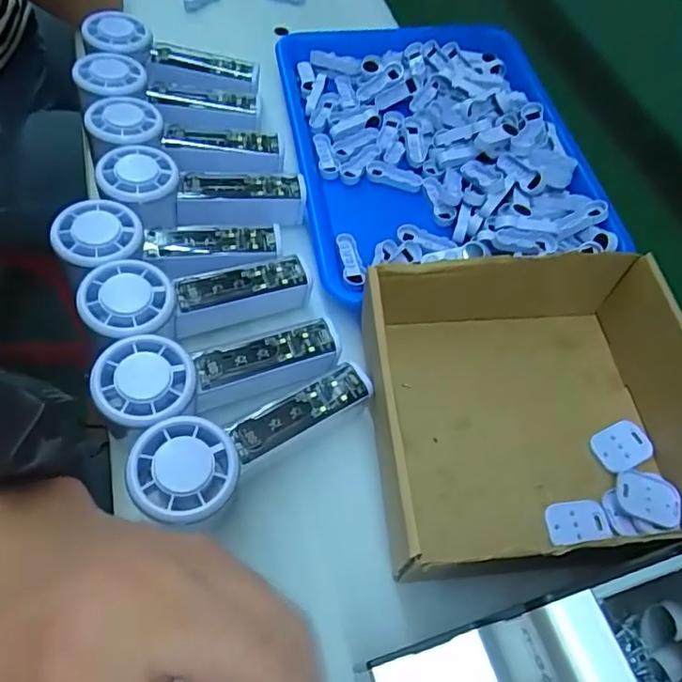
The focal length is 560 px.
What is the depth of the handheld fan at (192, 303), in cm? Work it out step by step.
Edge pixels: (76, 302), (310, 293)
Real span: about 16.1 cm
Span in pixels = sqrt((310 - 76)^2 + (302 - 293)^2) = 234 px
Distance = focal length * real span / span in pixels = 560 * 16.1 / 234 = 38.5 cm
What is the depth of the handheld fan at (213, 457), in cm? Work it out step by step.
Edge pixels: (148, 516), (350, 362)
Real span: about 14.9 cm
Span in pixels = sqrt((350 - 148)^2 + (516 - 362)^2) = 254 px
Distance = focal length * real span / span in pixels = 560 * 14.9 / 254 = 32.9 cm
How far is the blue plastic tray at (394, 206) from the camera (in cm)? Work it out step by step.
Edge pixels: (319, 278), (588, 161)
Real span: about 26.8 cm
Span in pixels = sqrt((588 - 319)^2 + (278 - 161)^2) = 293 px
Distance = focal length * real span / span in pixels = 560 * 26.8 / 293 = 51.2 cm
